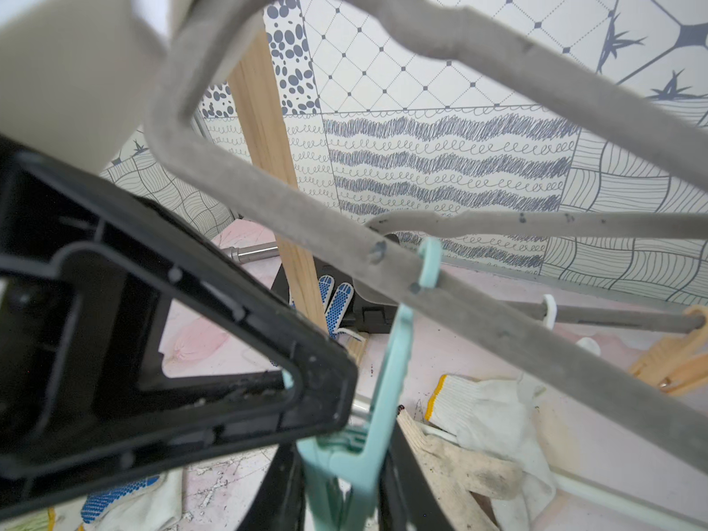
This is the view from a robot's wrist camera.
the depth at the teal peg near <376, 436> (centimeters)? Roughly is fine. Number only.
7

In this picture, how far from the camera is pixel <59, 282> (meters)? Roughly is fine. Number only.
0.06

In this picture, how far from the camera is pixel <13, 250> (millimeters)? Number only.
50

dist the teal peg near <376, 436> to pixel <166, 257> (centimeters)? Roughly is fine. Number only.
6

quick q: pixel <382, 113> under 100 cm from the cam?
yes

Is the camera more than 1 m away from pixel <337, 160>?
no

